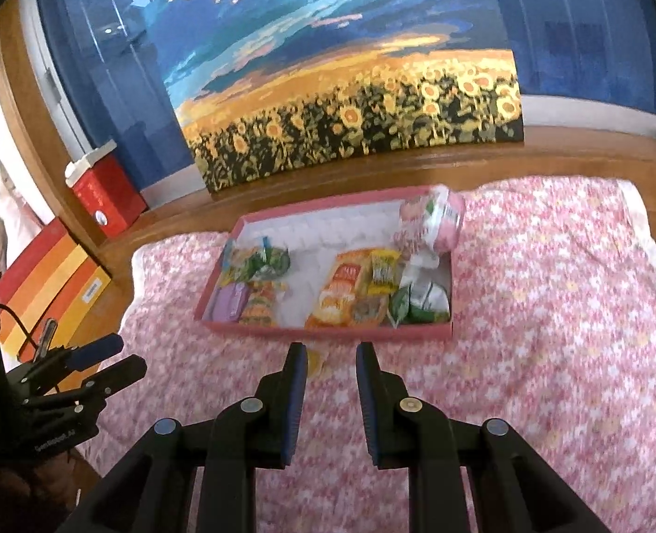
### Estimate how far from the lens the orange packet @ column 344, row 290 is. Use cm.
26.9 cm.

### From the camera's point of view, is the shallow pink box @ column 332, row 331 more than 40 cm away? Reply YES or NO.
NO.

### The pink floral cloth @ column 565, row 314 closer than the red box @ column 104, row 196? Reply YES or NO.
YES.

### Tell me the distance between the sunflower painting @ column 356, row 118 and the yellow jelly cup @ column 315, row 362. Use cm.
28.9 cm.

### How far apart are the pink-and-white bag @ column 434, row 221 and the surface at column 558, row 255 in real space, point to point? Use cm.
15.1 cm.

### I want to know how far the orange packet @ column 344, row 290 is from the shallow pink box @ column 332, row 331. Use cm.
4.4 cm.

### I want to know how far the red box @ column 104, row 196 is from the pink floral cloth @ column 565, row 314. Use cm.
83.1 cm.

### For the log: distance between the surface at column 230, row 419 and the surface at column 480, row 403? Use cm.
18.1 cm.

